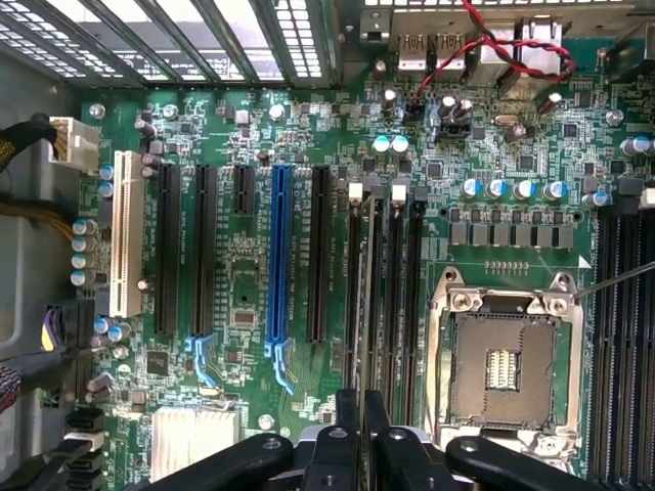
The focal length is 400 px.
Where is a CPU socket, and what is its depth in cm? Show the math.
Position in the image: (501, 362)
Edges: (427, 360), (582, 367)
Size in pixels = sqrt((582 - 427)^2 + (367 - 360)^2) = 155 px
Actual size: about 7.8 cm
Depth = focal length * actual size / size in pixels = 400 * 7.8 / 155 = 20.1 cm
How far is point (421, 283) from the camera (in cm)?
20.9
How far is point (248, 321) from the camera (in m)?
0.216
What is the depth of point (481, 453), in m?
0.090
